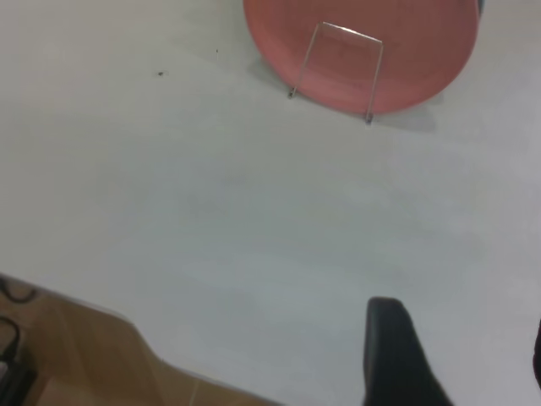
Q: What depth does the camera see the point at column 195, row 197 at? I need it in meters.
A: ~0.474 meters
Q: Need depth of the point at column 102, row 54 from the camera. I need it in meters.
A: ~0.541 meters
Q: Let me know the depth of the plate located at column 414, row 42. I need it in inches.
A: ~19.1 inches
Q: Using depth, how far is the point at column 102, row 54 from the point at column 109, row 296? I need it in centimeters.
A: ~26.3 centimeters
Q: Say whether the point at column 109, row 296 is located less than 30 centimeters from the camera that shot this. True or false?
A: false
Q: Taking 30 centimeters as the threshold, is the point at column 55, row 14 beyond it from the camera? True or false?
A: true
